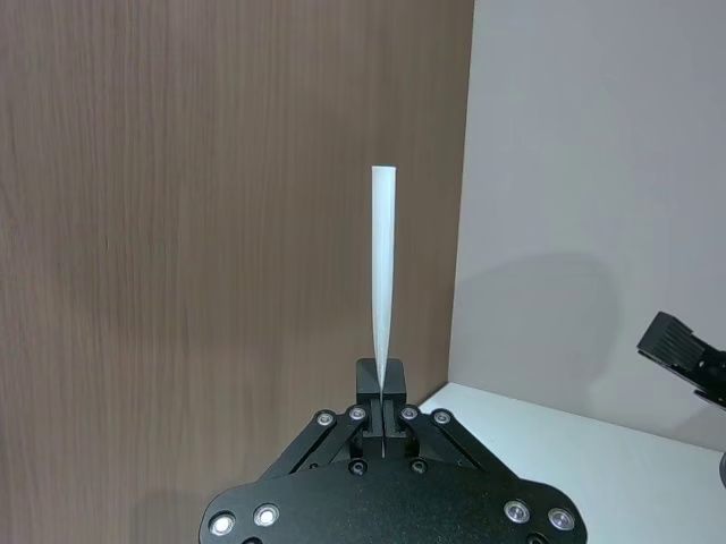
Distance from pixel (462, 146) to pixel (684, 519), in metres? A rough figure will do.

Best guess: 0.55 m.

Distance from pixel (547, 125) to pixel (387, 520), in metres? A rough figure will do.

Best guess: 0.67 m.

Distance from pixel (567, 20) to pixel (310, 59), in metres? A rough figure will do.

Best guess: 0.44 m.

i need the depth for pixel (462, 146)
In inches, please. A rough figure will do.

Its depth is about 27 in.

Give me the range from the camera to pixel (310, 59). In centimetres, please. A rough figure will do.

The camera is 37 cm from pixel (310, 59).

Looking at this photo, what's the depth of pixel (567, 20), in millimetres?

Estimated at 608 mm.

